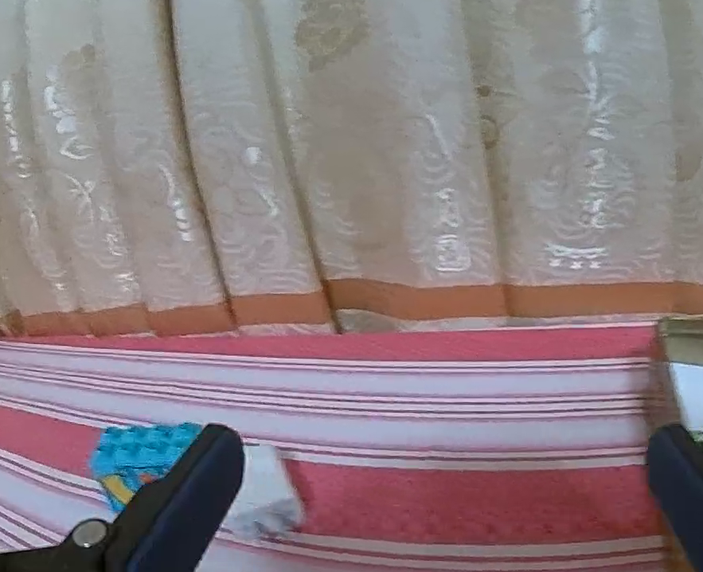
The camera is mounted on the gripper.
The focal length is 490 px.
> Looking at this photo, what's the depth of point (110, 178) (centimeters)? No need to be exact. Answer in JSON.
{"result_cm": 41}
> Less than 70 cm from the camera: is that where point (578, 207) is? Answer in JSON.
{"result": true}
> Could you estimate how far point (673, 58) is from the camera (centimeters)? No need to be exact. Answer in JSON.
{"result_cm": 30}
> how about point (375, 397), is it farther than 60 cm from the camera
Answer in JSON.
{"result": false}
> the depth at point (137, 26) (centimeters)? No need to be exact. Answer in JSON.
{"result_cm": 34}
